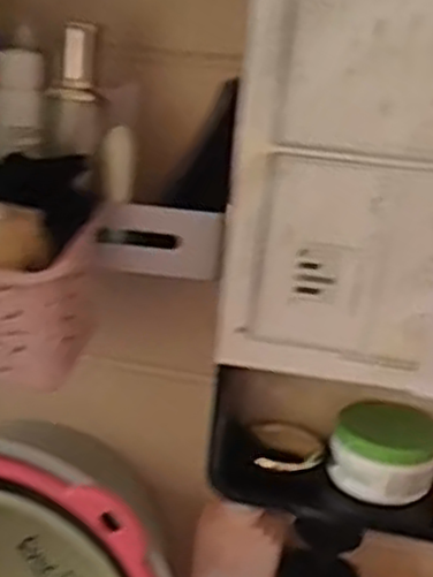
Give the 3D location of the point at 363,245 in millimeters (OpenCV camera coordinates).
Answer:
(105, -29, 624)

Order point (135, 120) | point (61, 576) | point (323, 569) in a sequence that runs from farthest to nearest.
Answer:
point (61, 576), point (323, 569), point (135, 120)

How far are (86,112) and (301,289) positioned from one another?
0.736 feet

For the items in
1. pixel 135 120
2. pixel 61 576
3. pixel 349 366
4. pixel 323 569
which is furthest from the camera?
pixel 61 576

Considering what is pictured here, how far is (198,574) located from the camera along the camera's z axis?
86.9 cm

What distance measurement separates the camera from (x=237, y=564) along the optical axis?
85.7 cm

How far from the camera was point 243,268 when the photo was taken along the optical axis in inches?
25.58

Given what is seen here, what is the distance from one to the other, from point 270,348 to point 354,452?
156mm

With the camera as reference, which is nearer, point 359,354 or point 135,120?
point 359,354

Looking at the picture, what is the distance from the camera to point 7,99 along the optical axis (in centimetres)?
67.1

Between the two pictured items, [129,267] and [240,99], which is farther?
[129,267]

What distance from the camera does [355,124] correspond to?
599mm

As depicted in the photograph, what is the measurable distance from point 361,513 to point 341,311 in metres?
0.226

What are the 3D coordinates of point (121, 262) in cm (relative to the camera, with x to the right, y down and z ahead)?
(-7.7, -2.1, 67.9)

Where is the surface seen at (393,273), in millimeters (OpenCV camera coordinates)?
(127, -9, 624)

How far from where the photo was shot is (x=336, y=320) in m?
0.646

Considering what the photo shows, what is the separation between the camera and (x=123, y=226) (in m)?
0.689

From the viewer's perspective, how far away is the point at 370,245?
24.51 inches

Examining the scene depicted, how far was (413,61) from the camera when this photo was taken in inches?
22.99

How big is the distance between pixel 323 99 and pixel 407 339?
18.4cm

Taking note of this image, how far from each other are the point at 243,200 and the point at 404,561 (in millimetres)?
480

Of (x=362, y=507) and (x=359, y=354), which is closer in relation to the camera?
(x=359, y=354)

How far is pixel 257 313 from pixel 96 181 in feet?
0.566
